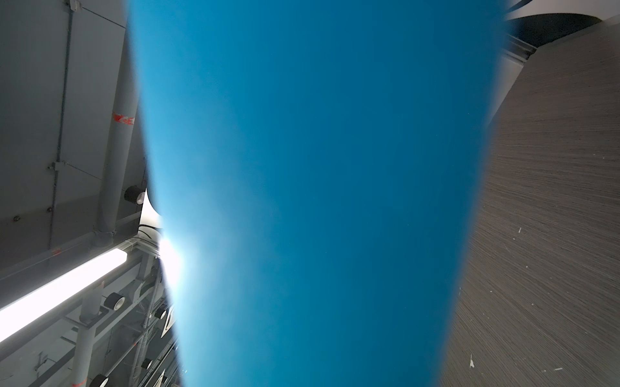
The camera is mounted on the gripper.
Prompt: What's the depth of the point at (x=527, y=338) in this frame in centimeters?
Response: Approx. 33.4 cm

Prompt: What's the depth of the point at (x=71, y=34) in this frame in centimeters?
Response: Approx. 192.6 cm

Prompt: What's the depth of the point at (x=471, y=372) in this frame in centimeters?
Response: Approx. 39.0 cm

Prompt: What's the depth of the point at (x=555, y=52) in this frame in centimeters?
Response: Approx. 47.7 cm

